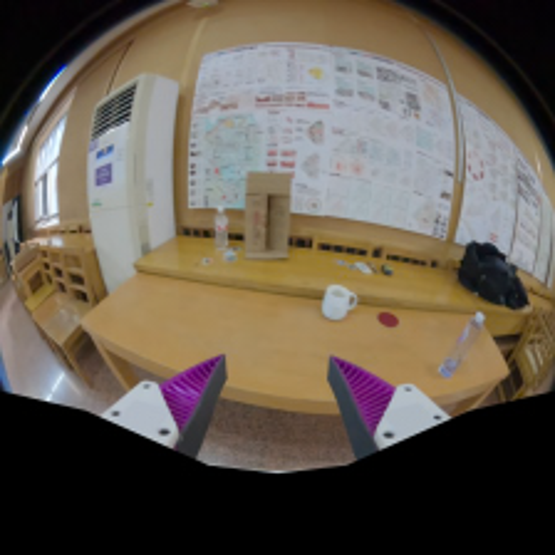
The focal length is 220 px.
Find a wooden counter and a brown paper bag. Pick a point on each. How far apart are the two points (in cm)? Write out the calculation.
Wooden counter: pixel (249, 335), depth ≈ 64.3 cm
Brown paper bag: pixel (268, 214), depth ≈ 106.0 cm
Difference in the image plane ≈ 49.6 cm
Depth difference = 106.0 - 64.3 = 41.7 cm
Total distance = √(difference in the image plane² + depth difference²) = √(49.6² + 41.7²) = 64.8 cm
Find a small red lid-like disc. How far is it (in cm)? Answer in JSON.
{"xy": [390, 318], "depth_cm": 74.7}
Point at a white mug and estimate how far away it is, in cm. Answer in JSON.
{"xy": [338, 303], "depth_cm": 68.8}
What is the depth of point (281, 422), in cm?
100.7
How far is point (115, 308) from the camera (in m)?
0.668
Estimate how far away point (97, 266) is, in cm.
109.5
